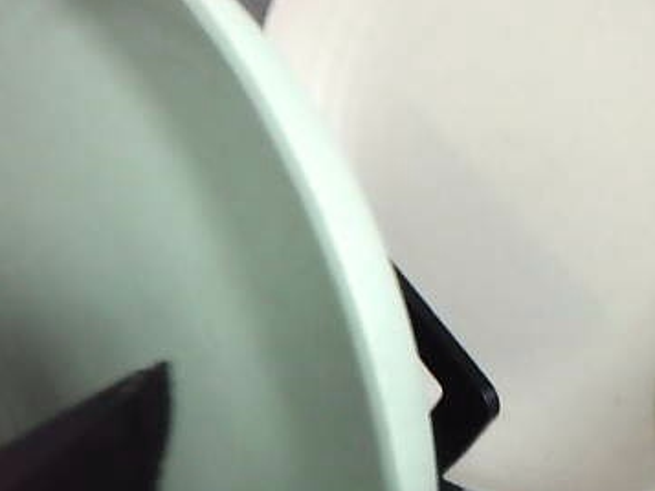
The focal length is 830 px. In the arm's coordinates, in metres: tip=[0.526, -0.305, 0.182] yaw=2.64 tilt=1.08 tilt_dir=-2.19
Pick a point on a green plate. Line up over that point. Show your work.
Green plate: at (61, 237)
Where the gripper would land: (420, 385)
Error right in the image: about -0.076 m
Error up in the image: about 0.060 m
Image right, in the arm's axes = (cos(yaw), sin(yaw)) = (cos(2.64), sin(2.64)) = (-0.877, 0.481)
Image up, in the arm's axes = (-sin(yaw), cos(yaw)) = (-0.481, -0.877)
Move = error right * image right + error up * image up = -0.076 * (-0.877, 0.481) + 0.060 * (-0.481, -0.877) = (0.038, -0.089) m
Goal = tip + move = (0.526, -0.305) + (0.038, -0.089) = (0.564, -0.394) m
Length of the move = sqrt(0.038^2 + (-0.089)^2) = 0.097 m
Lined up before moving (within 0.02 m)? 0.097 >= 0.02, so no
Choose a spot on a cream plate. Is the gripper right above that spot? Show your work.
Cream plate: at (610, 143)
Where the gripper would land: (420, 385)
Error right in the image: about 0.064 m
Error up in the image: about 0.107 m
Image right, in the arm's axes = (cos(yaw), sin(yaw)) = (cos(2.64), sin(2.64)) = (-0.877, 0.481)
Image up, in the arm's axes = (-sin(yaw), cos(yaw)) = (-0.481, -0.877)
Move = error right * image right + error up * image up = 0.064 * (-0.877, 0.481) + 0.107 * (-0.481, -0.877) = (-0.108, -0.063) m
Goal = tip + move = (0.526, -0.305) + (-0.108, -0.063) = (0.418, -0.368) m
Length of the move = sqrt((-0.108)^2 + (-0.063)^2) = 0.125 m
Lined up (within 0.02 m)? 0.125 >= 0.02, so no
